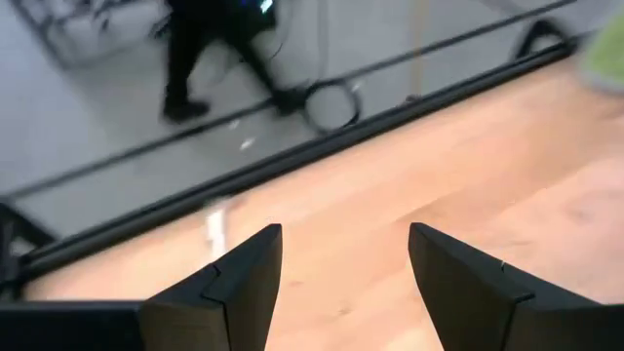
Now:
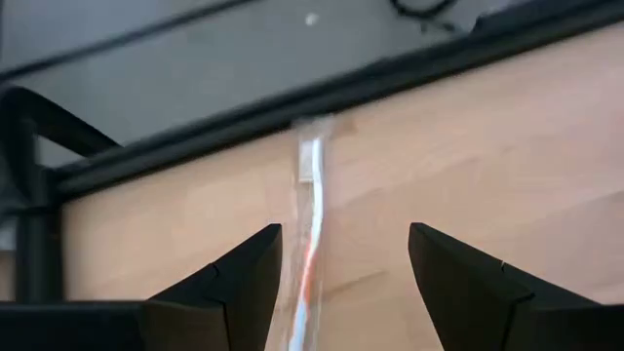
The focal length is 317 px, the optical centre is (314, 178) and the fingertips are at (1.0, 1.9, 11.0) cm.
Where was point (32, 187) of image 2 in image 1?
[7, 268]
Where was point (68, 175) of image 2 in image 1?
[32, 258]
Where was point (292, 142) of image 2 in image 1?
[199, 219]
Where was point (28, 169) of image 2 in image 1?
[4, 256]
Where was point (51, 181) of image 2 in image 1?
[20, 263]
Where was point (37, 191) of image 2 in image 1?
[10, 270]
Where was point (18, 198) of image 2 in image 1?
out of view
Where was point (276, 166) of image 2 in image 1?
[189, 235]
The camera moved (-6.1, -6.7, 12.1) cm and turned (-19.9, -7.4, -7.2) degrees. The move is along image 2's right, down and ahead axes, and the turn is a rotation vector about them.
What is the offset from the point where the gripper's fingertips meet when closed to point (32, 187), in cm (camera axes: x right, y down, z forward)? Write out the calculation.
In image 1: (7, 268)
Lens distortion: small
With the camera's turn undone = (7, 268) rotated by (19.9, 7.4, 7.2) degrees = (80, 120)
Parallax in y = 120 - 187 = -67 px
Pixels from centre = 120 - 178 = -58 px
Depth = (focal length * move down - pixels from centre * move ahead) / parallax = (317 * (-6.7) - (-58) * 12.1) / (-67) = (-2123.9 - (-701.8)) / (-67) = -1422.1 / (-67) = 21.2 cm
Right of the camera ~ -19.2 cm
Down from the camera ~ 0.6 cm
From the fingertips = (right, down, depth) - fingertips = (-19.2, 0.6, 21.2) - (1.0, 1.9, 11.0) = (-20.2, -1.3, 10.2) cm
Between the fingers? no
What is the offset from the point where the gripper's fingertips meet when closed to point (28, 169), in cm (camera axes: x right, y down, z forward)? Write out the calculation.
In image 1: (4, 256)
Lens distortion: small
With the camera's turn undone = (4, 256) rotated by (19.9, 7.4, 7.2) degrees = (76, 109)
Parallax in y = 109 - 169 = -60 px
Pixels from centre = 109 - 178 = -69 px
Depth = (focal length * move down - pixels from centre * move ahead) / parallax = (317 * (-6.7) - (-69) * 12.1) / (-60) = (-2123.9 - (-834.9)) / (-60) = -1289 / (-60) = 21.5 cm
Right of the camera ~ -19.7 cm
Down from the camera ~ -0.7 cm
From the fingertips = (right, down, depth) - fingertips = (-19.7, -0.7, 21.5) - (1.0, 1.9, 11.0) = (-20.7, -2.6, 10.5) cm
Between the fingers? no
